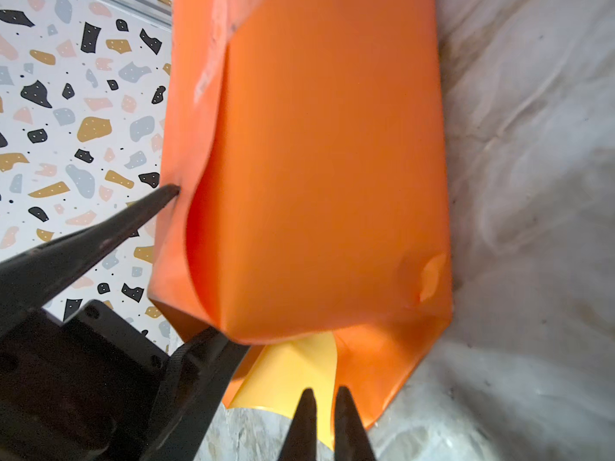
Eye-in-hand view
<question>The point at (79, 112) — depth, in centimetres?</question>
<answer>60.1 centimetres</answer>
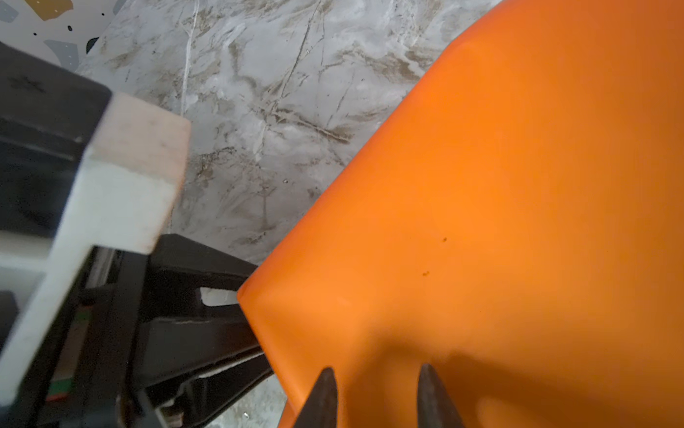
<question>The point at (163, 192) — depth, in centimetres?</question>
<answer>8.3 centimetres</answer>
